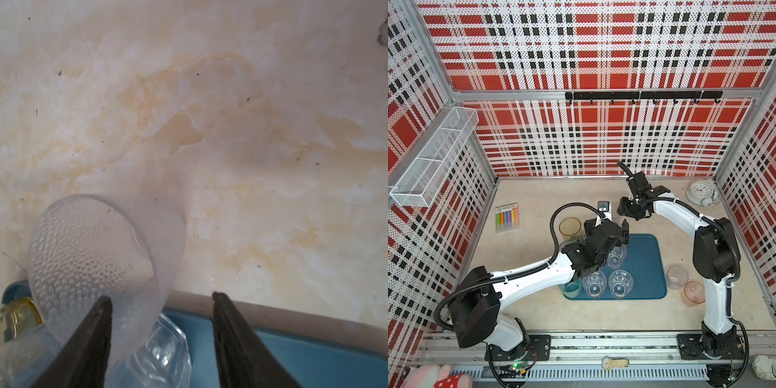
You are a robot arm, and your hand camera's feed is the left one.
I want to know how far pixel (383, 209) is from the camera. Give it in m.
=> 0.164 meters
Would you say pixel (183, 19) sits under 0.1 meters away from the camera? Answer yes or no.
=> No
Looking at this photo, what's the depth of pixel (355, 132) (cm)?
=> 16.4 centimeters
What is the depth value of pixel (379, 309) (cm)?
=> 16.8 centimeters
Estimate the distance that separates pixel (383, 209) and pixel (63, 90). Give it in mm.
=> 285 millimeters
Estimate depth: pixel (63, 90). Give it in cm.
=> 20.7 centimeters
